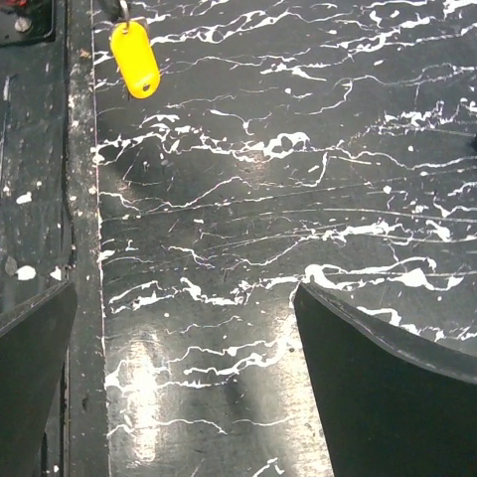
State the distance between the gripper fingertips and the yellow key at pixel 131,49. 152 mm
